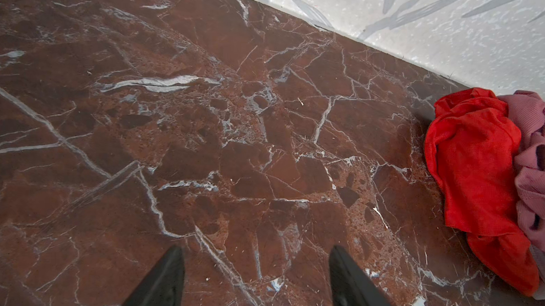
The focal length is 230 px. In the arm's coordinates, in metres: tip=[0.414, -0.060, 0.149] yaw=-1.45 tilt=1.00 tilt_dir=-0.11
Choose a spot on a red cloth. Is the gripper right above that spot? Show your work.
Red cloth: pixel (473, 137)
Spot straight below the gripper: (205, 263)
Gap right in the image ≈ 0.328 m
Gap up in the image ≈ 0.135 m
Image right, in the arm's axes = (cos(yaw), sin(yaw)) = (cos(-1.45), sin(-1.45)) = (0.121, -0.993)
Image up, in the arm's axes = (-sin(yaw), cos(yaw)) = (0.993, 0.121)
Move = gap right · image right + gap up · image up = 0.328 · (0.121, -0.993) + 0.135 · (0.993, 0.121) = (0.174, -0.309) m
Goal = tip + move = (0.414, -0.060) + (0.174, -0.309) = (0.588, -0.369) m
Length of the move = √(0.174² + (-0.309)²) = 0.355 m
Lined up (within 0.02 m)? 0.355 ≥ 0.02, so no
